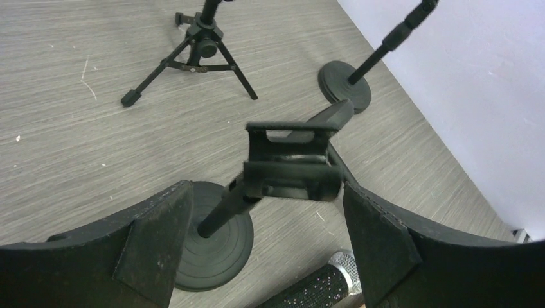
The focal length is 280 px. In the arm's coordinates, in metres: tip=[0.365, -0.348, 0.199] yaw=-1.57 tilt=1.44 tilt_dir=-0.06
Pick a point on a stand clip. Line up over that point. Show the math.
Stand clip: at (289, 164)
Going straight down, the gripper lands at: (267, 188)
Error right in the picture ≈ 0.003 m
Error up in the picture ≈ 0.005 m
Picture right, in the arm's axes = (cos(yaw), sin(yaw)) = (cos(-1.57), sin(-1.57)) = (0.001, -1.000)
Picture up, in the arm's axes = (-sin(yaw), cos(yaw)) = (1.000, 0.001)
Move = error right · picture right + error up · picture up = 0.003 · (0.001, -1.000) + 0.005 · (1.000, 0.001) = (0.005, -0.003) m
Goal = tip + move = (0.365, -0.348) + (0.005, -0.003) = (0.370, -0.351) m
Distance to move = √(0.005² + (-0.003)²) = 0.006 m
Lined up already (within 0.02 m)? 0.006 < 0.02, so yes
